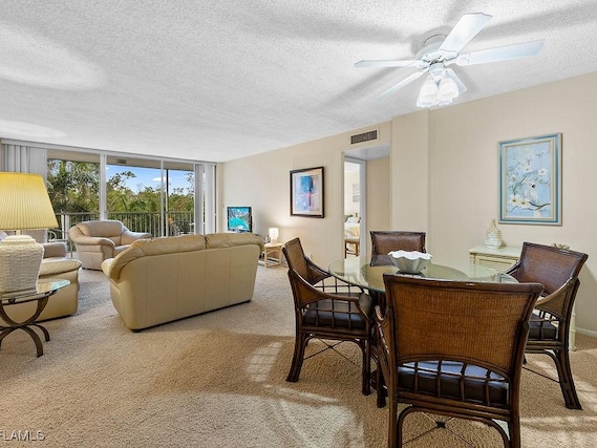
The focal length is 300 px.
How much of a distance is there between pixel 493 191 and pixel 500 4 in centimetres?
198

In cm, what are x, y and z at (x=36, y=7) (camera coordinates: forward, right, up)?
(187, -157, 129)

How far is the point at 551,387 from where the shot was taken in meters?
1.87

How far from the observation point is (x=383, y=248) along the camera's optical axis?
3008 millimetres

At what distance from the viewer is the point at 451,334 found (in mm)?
1095

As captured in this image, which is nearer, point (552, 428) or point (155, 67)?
point (552, 428)

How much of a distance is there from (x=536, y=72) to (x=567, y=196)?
1.17m

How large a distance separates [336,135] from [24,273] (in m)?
4.21

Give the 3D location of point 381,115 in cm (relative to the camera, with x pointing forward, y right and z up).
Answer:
(399, 110, 143)

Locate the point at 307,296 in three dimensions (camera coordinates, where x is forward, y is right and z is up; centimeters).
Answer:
(197, 6, -47)

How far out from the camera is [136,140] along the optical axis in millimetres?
5399

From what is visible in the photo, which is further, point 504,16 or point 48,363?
point 48,363

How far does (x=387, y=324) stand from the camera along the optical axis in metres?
1.19

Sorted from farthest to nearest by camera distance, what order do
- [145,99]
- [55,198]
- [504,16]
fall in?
[55,198]
[145,99]
[504,16]

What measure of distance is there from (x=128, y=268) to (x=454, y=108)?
386cm

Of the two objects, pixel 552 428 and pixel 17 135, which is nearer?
pixel 552 428

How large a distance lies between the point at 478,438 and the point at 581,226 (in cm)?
234

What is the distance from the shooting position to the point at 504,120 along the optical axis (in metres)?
3.15

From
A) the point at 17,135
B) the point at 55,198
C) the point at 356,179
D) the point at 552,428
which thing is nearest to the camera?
the point at 552,428

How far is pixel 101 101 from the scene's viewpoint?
3.48 metres

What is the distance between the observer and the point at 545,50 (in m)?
2.30

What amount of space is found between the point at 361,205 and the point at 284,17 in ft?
15.6

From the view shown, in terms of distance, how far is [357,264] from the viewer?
2.42 meters
